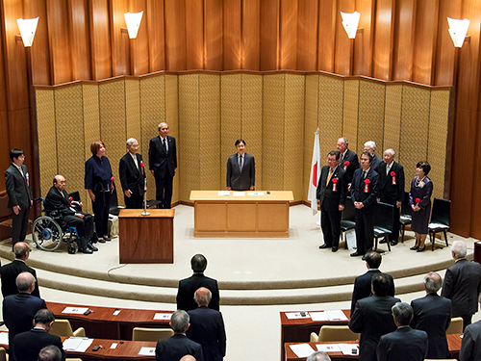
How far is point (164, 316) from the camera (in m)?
6.121
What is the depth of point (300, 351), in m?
5.328
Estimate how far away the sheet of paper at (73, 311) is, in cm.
628.1
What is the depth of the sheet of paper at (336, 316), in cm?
614.5
